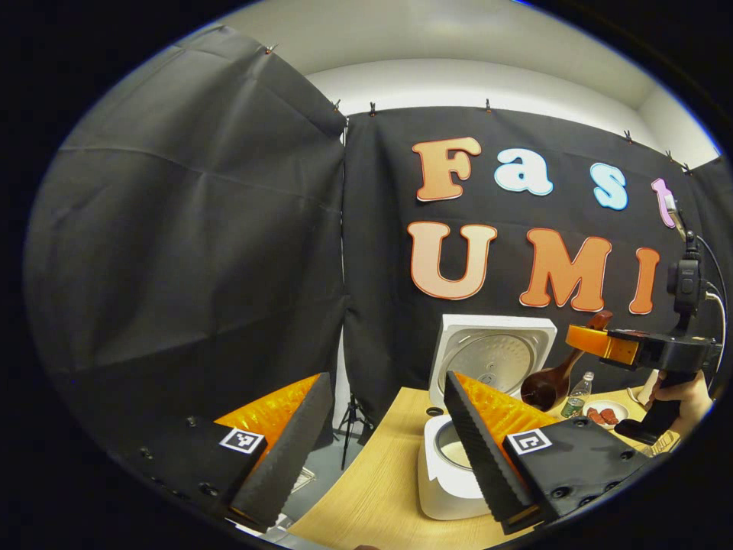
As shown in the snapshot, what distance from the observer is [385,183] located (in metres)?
0.993

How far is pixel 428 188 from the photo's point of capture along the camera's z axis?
898mm

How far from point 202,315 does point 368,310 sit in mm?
673

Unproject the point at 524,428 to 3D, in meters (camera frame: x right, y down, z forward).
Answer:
(0.066, 0.076, 0.068)

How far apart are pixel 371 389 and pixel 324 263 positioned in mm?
674

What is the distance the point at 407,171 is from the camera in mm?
934

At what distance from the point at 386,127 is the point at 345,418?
1.692m

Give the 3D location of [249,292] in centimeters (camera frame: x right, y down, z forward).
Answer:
(-30.4, 5.1, 58.1)

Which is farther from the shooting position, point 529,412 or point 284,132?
point 284,132

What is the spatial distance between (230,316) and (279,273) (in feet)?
0.715

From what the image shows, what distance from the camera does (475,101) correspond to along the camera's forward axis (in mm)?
803

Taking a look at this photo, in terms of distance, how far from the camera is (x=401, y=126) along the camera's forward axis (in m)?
0.945

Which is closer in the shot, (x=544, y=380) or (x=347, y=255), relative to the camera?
(x=544, y=380)

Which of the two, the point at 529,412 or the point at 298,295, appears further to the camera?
the point at 298,295

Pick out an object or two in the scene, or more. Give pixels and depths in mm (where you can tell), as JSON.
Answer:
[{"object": "white rice cooker", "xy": [443, 478]}, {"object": "dark wooden spoon", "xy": [545, 387], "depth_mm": 231}, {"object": "wooden table", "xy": [371, 496]}]

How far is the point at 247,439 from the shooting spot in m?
0.065

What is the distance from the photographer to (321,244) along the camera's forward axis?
0.899m

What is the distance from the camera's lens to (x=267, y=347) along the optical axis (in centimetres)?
63.2
